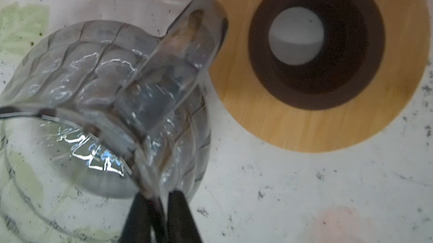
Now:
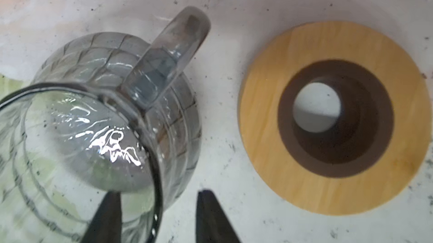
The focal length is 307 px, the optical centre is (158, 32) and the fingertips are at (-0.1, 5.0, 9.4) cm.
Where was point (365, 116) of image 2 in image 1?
[352, 36]
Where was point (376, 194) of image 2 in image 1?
[365, 125]
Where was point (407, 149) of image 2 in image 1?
[400, 71]
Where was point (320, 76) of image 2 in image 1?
out of view
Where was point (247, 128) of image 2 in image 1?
[216, 65]
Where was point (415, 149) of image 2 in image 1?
[409, 71]
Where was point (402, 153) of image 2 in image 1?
[394, 76]
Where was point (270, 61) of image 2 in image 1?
out of view
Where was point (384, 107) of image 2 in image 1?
[373, 24]
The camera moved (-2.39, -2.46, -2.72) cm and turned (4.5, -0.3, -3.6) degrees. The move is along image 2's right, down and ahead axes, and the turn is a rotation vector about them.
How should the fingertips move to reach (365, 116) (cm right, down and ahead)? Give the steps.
Same point in image 1: (352, 36)
Lens distortion: small, but non-square pixels can throw off triangulation
Estimated depth ≈ 17.6 cm
Right of the camera ≈ 11.9 cm
Down from the camera ≈ 4.5 cm
From the fingertips = (right, down, depth) - fingertips = (11.9, 4.5, 17.6) - (-0.1, 5.0, 9.4) = (12.0, -0.5, 8.2) cm
Between the fingers? no
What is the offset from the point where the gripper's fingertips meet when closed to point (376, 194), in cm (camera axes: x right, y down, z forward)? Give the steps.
Same point in image 1: (365, 125)
Lens distortion: small, but non-square pixels can throw off triangulation
Estimated depth ≈ 16.9 cm
Right of the camera ≈ 12.0 cm
Down from the camera ≈ 8.3 cm
From the fingertips = (right, down, depth) - fingertips = (12.0, 8.3, 16.9) - (-0.1, 5.0, 9.4) = (12.1, 3.3, 7.5) cm
Between the fingers? no
